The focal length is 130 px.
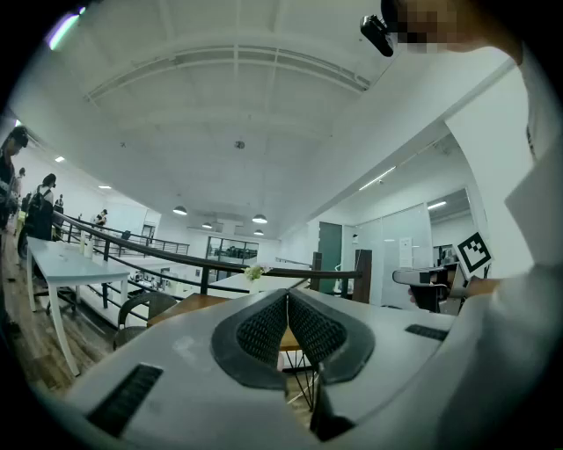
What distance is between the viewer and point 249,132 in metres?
2.469

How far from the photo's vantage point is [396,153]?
3.314 feet

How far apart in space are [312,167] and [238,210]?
4.267 m

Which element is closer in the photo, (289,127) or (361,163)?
(361,163)

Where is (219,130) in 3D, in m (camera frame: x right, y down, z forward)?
(-1.426, -2.065, 2.375)

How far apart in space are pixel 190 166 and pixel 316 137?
366.0 cm

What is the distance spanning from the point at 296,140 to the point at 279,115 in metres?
0.676

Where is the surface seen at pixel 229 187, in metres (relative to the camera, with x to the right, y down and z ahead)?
(-2.027, -1.359, 4.545)

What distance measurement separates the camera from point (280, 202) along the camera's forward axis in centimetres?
549.9

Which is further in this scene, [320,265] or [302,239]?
[302,239]

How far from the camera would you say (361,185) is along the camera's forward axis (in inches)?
66.01

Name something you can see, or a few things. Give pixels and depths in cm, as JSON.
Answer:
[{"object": "table", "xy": [189, 306], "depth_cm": 66.7}]

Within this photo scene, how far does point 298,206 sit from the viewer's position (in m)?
4.164

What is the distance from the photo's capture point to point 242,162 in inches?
133.39

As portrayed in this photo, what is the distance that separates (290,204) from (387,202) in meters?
3.304

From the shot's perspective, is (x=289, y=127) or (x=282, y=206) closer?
(x=289, y=127)

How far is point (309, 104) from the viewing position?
1791mm

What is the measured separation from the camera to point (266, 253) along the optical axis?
724.4cm
